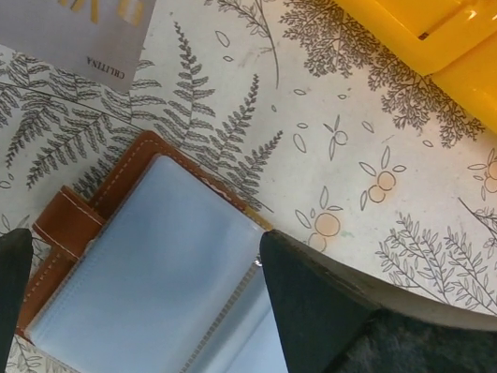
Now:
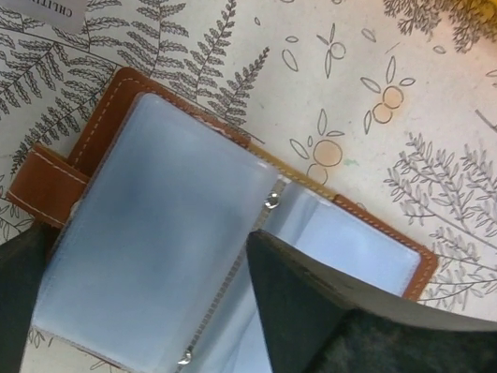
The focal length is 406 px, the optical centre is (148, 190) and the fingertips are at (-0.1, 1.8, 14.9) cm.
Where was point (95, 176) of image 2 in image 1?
[110, 219]
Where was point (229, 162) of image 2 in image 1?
[226, 221]
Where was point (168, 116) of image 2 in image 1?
[179, 176]
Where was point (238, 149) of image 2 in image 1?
[234, 211]
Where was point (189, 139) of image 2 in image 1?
[194, 197]
